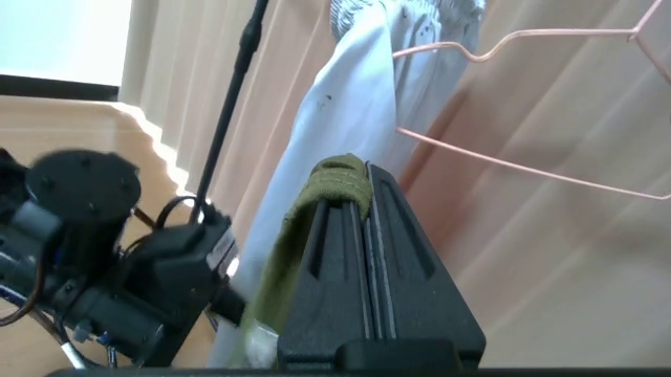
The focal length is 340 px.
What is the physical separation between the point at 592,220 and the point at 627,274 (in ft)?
0.269

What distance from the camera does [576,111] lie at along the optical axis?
459 mm

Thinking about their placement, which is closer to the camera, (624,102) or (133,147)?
(624,102)

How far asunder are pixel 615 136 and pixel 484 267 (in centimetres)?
26.3

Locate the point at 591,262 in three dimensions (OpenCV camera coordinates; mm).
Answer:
(356, 100, 477)

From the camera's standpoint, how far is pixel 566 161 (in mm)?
476

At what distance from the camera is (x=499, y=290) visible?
560mm

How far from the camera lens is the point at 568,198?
1.575ft

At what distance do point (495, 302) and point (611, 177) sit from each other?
255 millimetres

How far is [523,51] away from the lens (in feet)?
1.574

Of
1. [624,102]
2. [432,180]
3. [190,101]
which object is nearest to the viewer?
[624,102]

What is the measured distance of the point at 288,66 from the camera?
2.381 ft

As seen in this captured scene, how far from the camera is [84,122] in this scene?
4.457 ft

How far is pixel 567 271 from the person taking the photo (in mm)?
497

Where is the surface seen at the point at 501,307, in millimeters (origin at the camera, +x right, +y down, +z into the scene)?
(271, 192, 563)

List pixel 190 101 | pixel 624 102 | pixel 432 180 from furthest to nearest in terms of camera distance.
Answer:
pixel 190 101 > pixel 432 180 > pixel 624 102

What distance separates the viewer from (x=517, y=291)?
0.543 metres

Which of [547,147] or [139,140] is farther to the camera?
[139,140]

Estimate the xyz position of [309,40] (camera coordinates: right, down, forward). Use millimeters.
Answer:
(-53, -298, 676)

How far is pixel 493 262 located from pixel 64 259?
0.565m

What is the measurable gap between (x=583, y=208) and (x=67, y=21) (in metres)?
1.732

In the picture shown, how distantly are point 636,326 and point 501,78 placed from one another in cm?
38.5

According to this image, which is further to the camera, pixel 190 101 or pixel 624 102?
pixel 190 101
